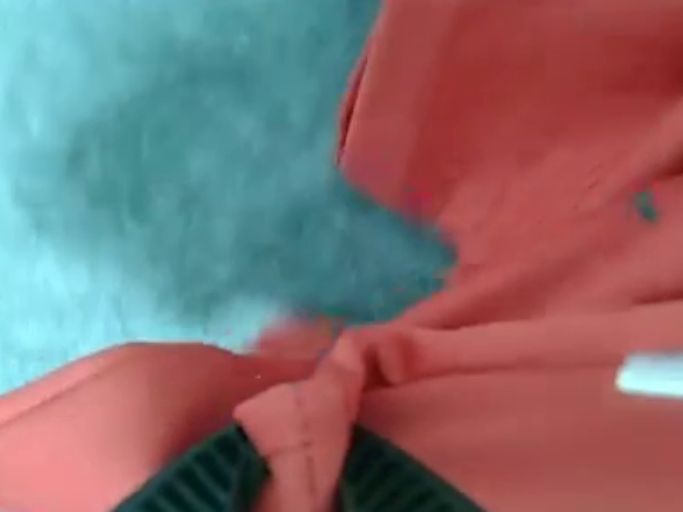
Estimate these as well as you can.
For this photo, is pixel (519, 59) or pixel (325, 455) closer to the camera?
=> Pretty sure it's pixel (325, 455).
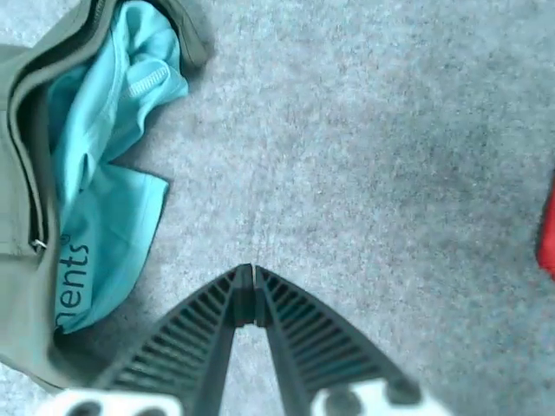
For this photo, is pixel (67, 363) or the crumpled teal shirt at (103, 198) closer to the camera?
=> Pretty sure it's pixel (67, 363).
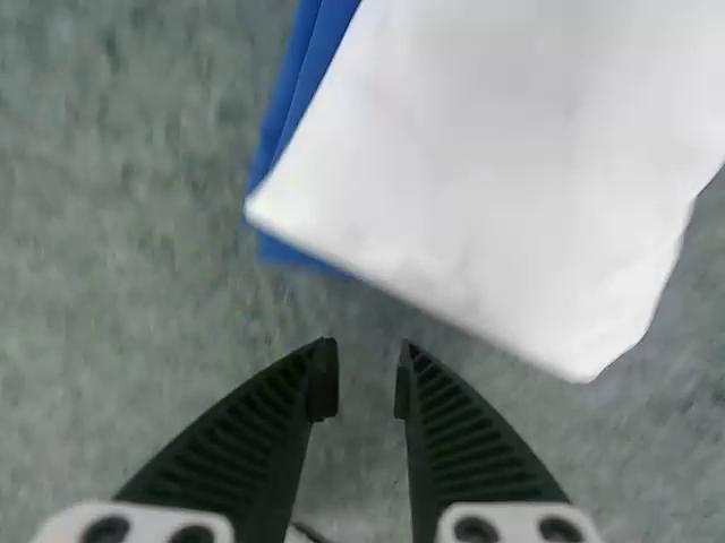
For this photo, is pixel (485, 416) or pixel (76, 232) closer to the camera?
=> Pretty sure it's pixel (485, 416).
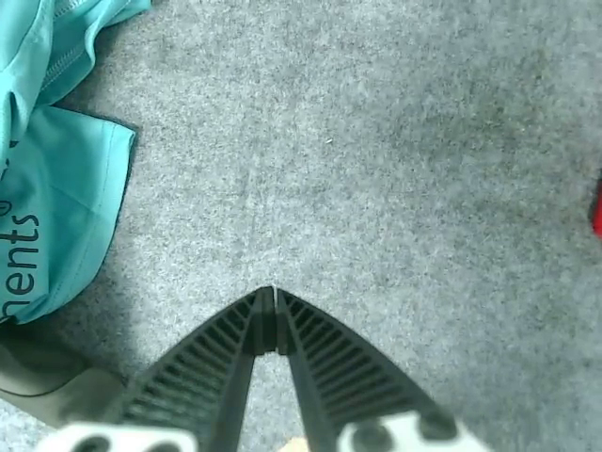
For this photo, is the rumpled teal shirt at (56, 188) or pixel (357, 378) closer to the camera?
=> Pretty sure it's pixel (357, 378).
